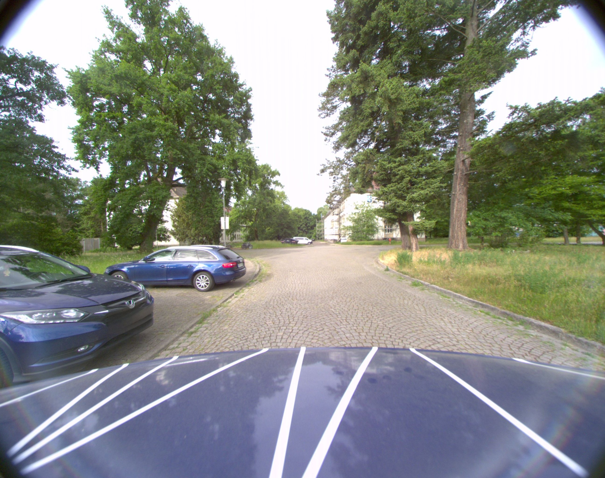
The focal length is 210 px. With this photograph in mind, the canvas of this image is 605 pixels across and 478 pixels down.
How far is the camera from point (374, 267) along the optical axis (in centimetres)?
1214

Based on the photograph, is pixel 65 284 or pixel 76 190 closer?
pixel 65 284

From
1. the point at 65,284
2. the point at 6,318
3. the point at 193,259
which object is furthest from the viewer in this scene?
the point at 193,259

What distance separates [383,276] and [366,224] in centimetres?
3313

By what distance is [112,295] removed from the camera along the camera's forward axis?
3184 millimetres

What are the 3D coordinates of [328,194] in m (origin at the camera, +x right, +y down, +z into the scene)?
(2.19, -4.24, 19.04)

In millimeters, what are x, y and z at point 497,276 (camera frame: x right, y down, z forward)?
(6124, 1099, 6704)

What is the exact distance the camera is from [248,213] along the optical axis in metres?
53.5

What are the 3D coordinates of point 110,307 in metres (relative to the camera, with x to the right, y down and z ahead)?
(-2.61, 0.89, 2.87)

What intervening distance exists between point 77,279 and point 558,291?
9776 millimetres

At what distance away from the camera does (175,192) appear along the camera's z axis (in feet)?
165

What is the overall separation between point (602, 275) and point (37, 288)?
13630 mm

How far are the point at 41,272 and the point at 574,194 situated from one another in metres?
34.7

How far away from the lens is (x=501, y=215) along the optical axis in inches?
480

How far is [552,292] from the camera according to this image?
4.40 m

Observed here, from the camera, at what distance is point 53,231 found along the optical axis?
65.5 ft

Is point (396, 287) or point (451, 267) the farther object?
point (451, 267)

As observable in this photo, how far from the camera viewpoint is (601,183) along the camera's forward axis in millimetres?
17641

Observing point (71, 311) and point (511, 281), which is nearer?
point (71, 311)

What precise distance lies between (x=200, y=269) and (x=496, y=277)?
922 centimetres

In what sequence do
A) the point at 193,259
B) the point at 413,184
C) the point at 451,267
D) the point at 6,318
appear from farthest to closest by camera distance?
1. the point at 413,184
2. the point at 451,267
3. the point at 193,259
4. the point at 6,318

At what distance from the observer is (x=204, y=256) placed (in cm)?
687

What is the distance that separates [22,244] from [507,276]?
32.1m
